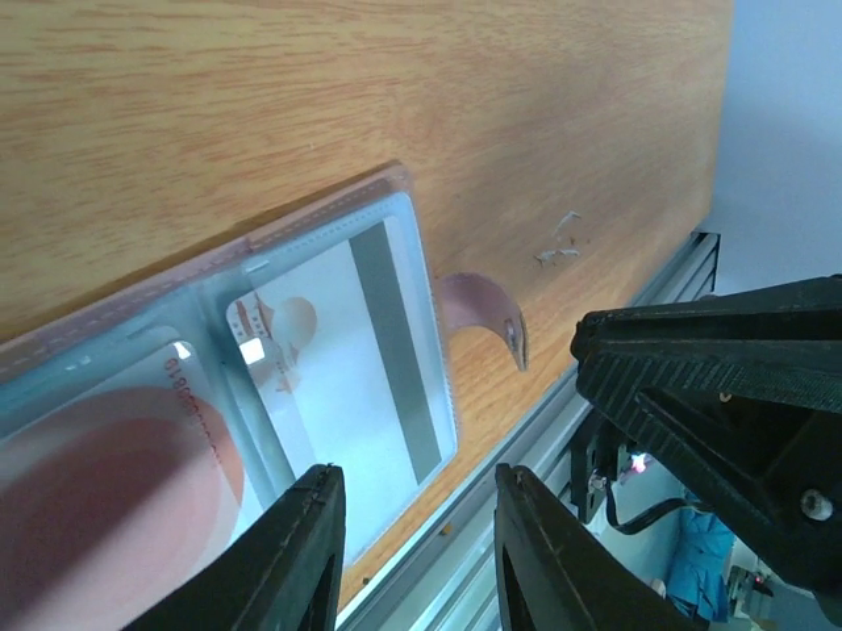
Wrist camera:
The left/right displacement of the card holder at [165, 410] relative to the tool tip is 0.048 meters to the left.
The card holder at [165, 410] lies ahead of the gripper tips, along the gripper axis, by 0.006 meters.
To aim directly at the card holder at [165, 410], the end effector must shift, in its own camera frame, up.
